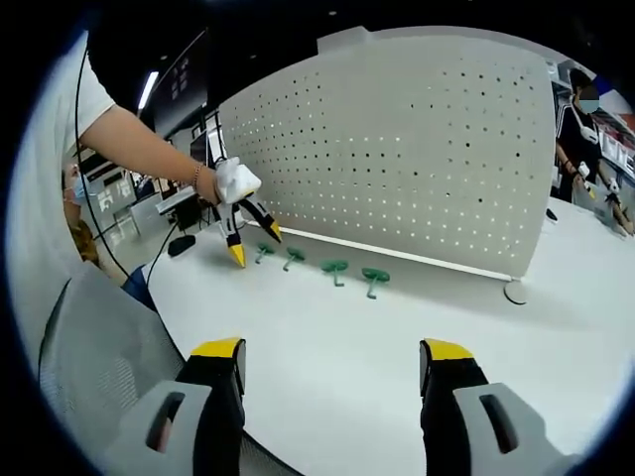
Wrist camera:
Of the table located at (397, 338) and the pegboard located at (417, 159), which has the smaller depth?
the table
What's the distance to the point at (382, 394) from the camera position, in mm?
166 millimeters
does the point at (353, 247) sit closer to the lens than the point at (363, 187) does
no
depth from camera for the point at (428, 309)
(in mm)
252 millimeters
